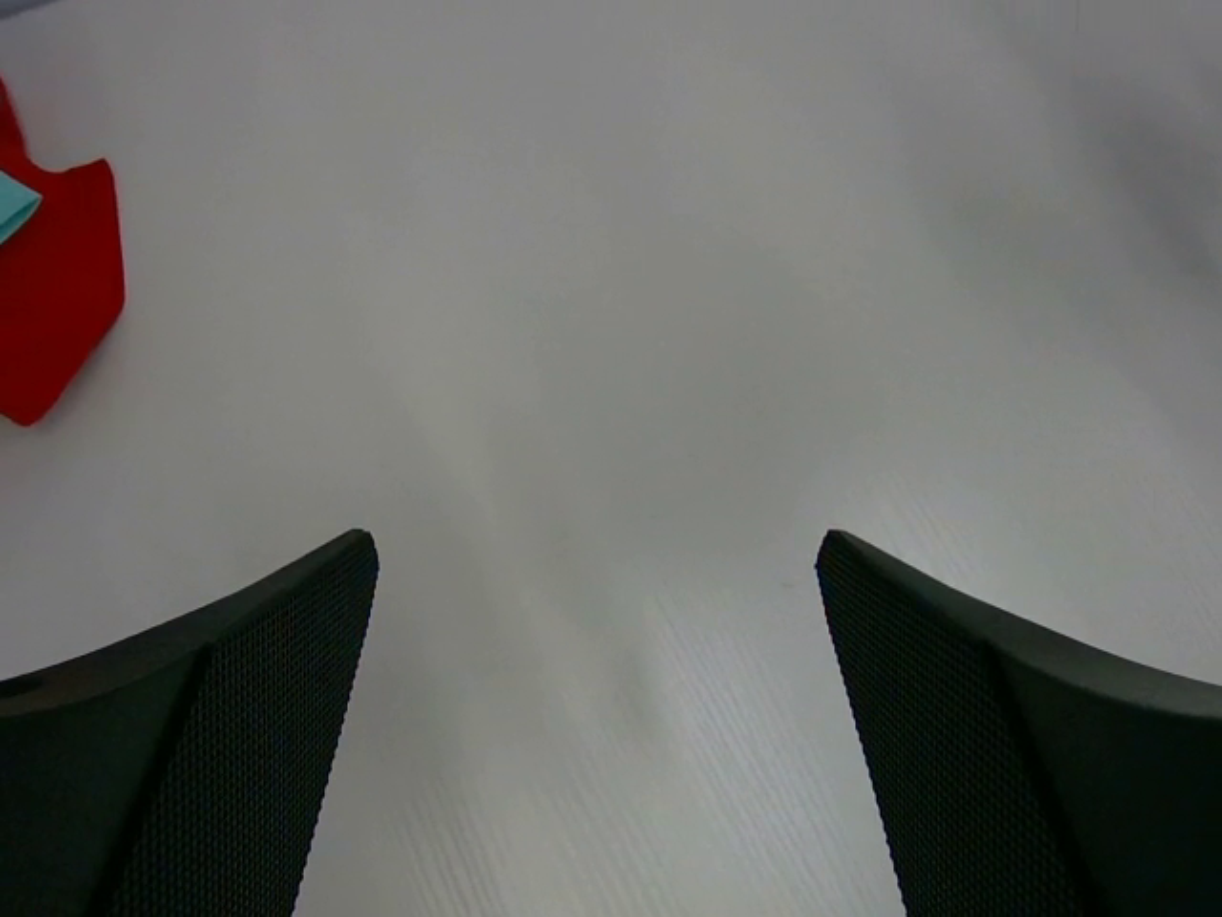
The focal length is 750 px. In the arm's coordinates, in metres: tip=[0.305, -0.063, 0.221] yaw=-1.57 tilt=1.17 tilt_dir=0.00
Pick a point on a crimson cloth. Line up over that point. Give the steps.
Crimson cloth: pixel (62, 262)
Where the gripper would land: (599, 630)
Error right in the image ≈ -0.261 m
Error up in the image ≈ 0.173 m
Image right, in the arm's axes = (cos(yaw), sin(yaw)) = (cos(-1.57), sin(-1.57)) = (0.001, -1.000)
Image up, in the arm's axes = (-sin(yaw), cos(yaw)) = (1.000, 0.001)
Move = error right × image right + error up × image up = -0.261 × (0.001, -1.000) + 0.173 × (1.000, 0.001) = (0.173, 0.261) m
Goal = tip + move = (0.305, -0.063) + (0.173, 0.261) = (0.478, 0.198) m
Length of the move = √(0.173² + 0.261²) = 0.313 m
Lined up before the move (within 0.02 m)? 0.313 ≥ 0.02, so no
